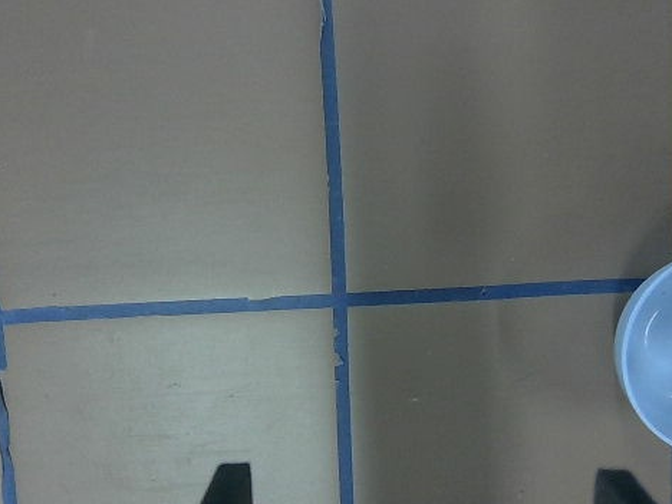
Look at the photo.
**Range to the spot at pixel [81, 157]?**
The camera sees the spot at pixel [81, 157] at a depth of 46.1 cm.

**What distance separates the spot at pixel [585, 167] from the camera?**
Measured from the camera, the spot at pixel [585, 167] is 46.0 cm away.

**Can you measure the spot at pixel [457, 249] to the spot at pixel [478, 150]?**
Straight-line distance, the spot at pixel [457, 249] to the spot at pixel [478, 150]: 7.0 cm.

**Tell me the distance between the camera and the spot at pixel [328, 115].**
The distance from the camera to the spot at pixel [328, 115] is 45.8 cm.

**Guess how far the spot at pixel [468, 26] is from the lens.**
The spot at pixel [468, 26] has a depth from the camera of 45.4 cm.

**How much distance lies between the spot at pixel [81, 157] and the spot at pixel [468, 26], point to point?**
A straight line from the spot at pixel [81, 157] to the spot at pixel [468, 26] would be 27.8 cm long.

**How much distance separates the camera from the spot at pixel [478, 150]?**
From where the picture was taken, the spot at pixel [478, 150] is about 46.0 cm away.

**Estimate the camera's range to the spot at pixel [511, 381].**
The spot at pixel [511, 381] appears at a camera distance of 47.0 cm.

